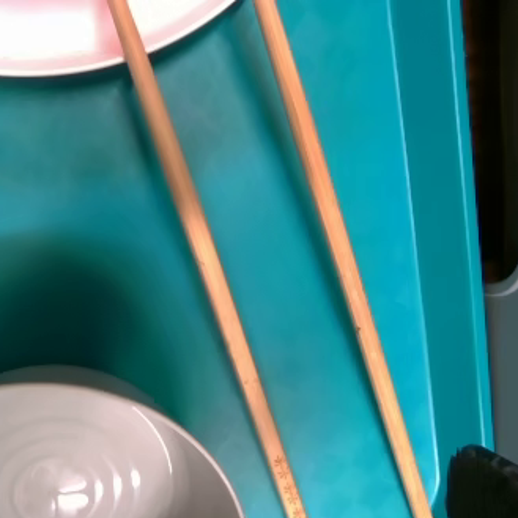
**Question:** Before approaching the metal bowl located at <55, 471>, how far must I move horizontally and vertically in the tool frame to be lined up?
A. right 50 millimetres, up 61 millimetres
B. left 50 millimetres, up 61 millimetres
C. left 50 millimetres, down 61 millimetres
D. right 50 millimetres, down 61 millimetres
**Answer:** C.

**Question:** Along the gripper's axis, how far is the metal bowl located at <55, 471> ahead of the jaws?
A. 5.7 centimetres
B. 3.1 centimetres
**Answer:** A.

